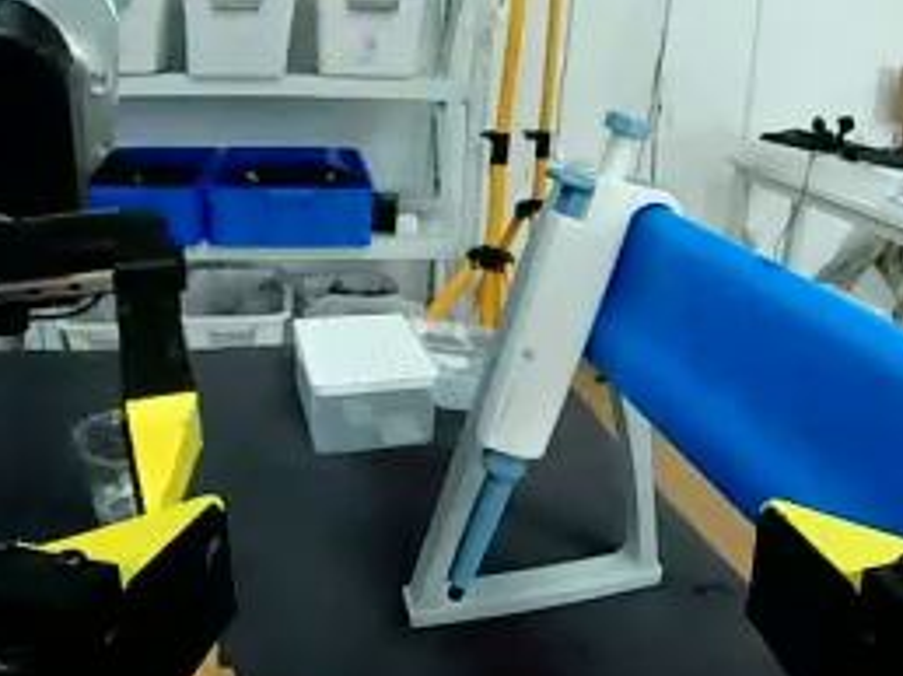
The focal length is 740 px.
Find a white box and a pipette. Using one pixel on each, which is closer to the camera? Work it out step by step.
White box: pixel (379, 380), depth ≈ 57.1 cm
Pipette: pixel (505, 387), depth ≈ 29.3 cm
Depths: 29.3 < 57.1
Answer: pipette
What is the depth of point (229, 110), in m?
2.187
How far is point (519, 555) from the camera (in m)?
0.469
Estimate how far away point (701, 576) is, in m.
0.451
